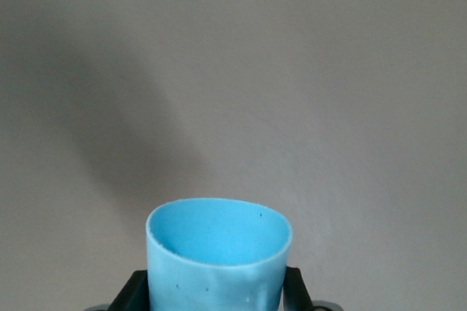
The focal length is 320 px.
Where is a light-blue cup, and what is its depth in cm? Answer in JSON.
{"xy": [217, 251], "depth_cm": 18.9}
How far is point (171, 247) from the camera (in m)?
0.18
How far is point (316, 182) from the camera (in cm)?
31.4
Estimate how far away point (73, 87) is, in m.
0.28
